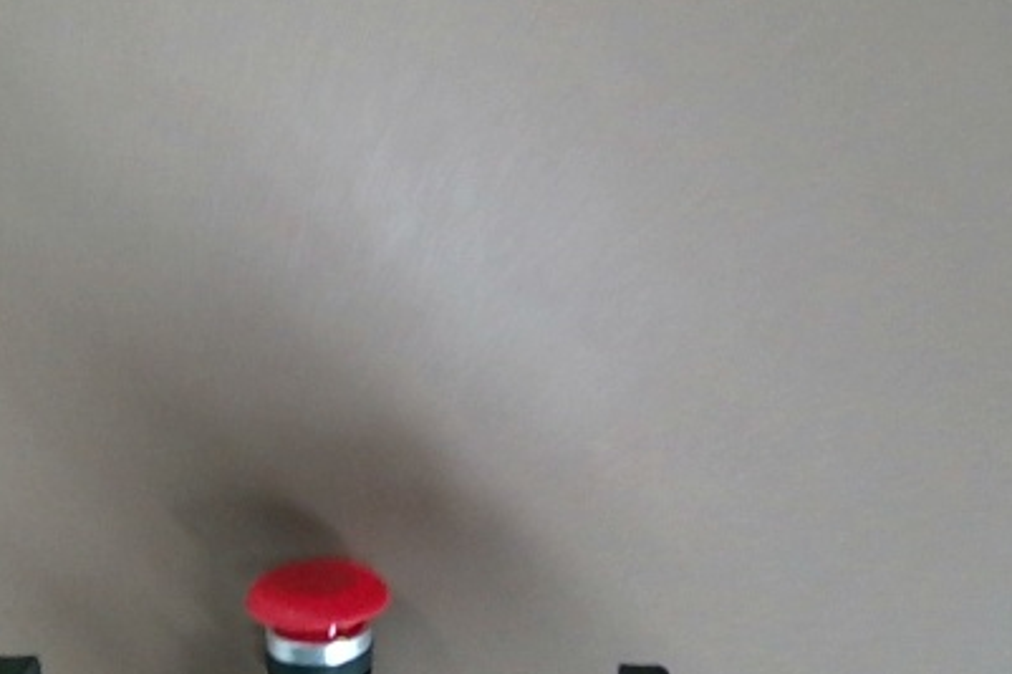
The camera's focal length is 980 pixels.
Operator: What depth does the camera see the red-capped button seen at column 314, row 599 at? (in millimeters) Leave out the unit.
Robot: 254
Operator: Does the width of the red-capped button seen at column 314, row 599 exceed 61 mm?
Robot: no
